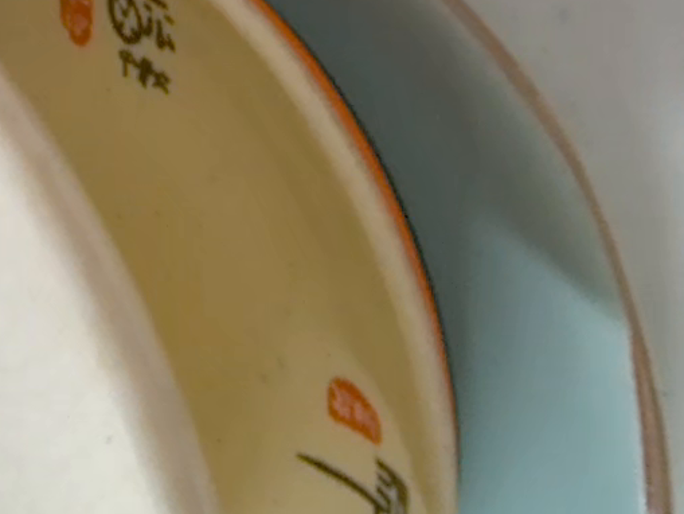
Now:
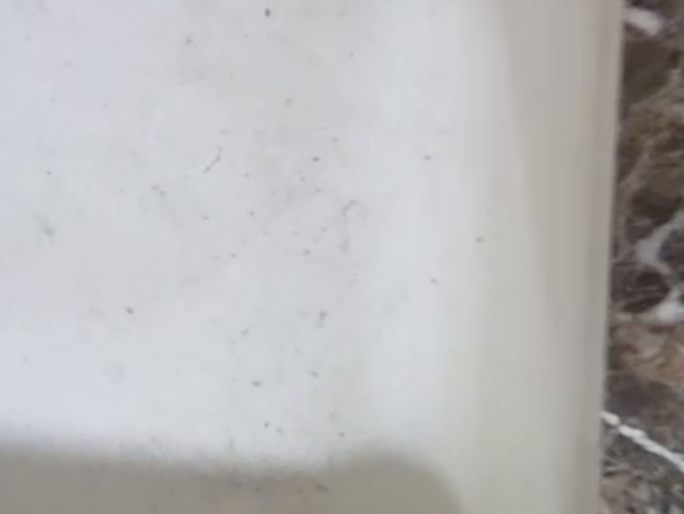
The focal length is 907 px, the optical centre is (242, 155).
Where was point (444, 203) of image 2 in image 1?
out of view
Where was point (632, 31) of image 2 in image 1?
out of view
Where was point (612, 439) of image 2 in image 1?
out of view
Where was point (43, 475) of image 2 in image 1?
out of view
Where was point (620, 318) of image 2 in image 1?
out of view
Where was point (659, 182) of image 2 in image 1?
out of view
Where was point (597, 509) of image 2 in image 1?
out of view
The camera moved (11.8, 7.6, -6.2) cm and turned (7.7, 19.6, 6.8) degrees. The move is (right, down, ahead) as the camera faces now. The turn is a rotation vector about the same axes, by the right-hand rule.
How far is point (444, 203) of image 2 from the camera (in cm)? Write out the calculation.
In image 1: out of view, so can't triangulate
Estimated depth ≈ 18.0 cm
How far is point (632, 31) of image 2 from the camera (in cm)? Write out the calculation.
In image 1: out of view, so can't triangulate
Estimated depth ≈ 17.2 cm
